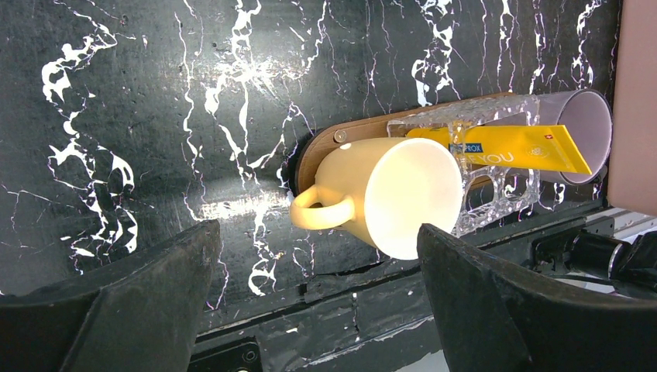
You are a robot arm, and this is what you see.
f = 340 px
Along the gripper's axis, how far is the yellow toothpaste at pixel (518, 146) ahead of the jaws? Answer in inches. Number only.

3.2

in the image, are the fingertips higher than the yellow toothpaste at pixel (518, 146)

no

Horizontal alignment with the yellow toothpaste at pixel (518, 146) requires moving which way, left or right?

right

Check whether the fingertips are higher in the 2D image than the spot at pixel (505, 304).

yes

